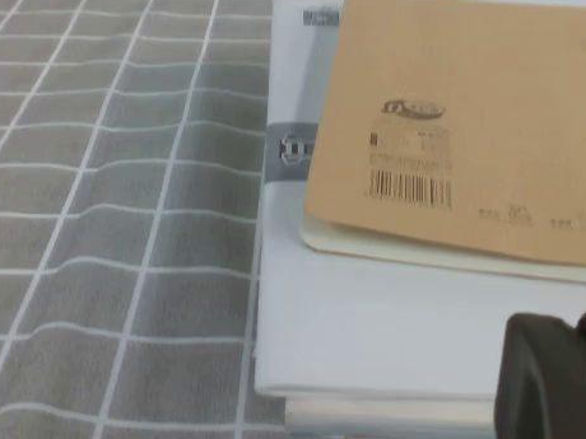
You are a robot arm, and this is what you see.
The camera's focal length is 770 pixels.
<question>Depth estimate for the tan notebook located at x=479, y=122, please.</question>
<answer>It's roughly 297 millimetres from the lens.</answer>
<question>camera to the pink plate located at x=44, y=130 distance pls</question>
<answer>I don't see a pink plate.</answer>
